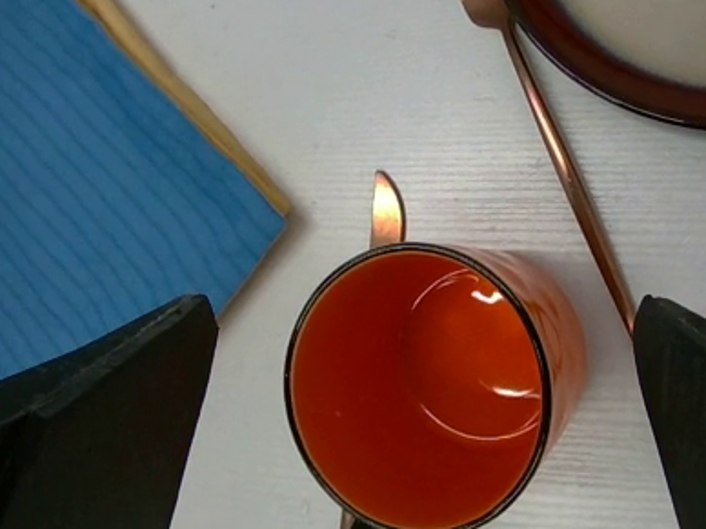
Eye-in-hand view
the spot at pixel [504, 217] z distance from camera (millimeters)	289
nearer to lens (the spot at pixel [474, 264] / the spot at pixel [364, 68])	spot at pixel [474, 264]
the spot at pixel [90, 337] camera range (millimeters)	382
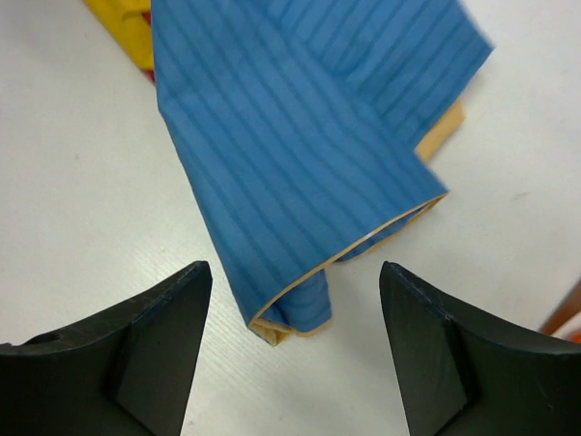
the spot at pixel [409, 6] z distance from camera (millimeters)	244
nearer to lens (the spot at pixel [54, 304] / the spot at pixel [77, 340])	spot at pixel [77, 340]
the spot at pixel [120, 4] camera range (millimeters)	251
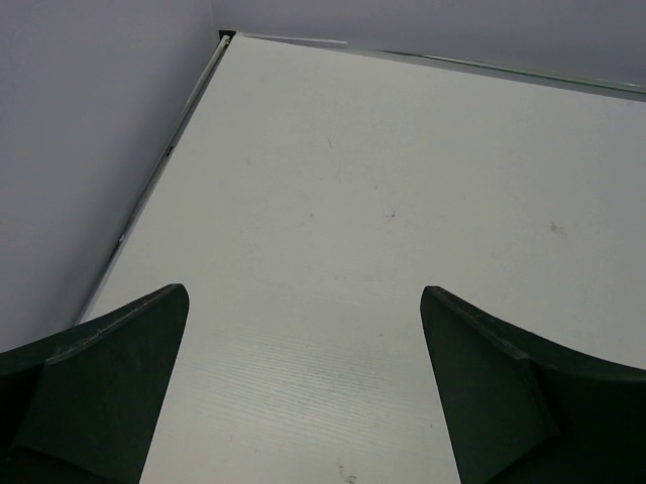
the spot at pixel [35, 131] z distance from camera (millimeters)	339
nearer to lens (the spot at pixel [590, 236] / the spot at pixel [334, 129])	spot at pixel [590, 236]
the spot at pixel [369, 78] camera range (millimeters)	575
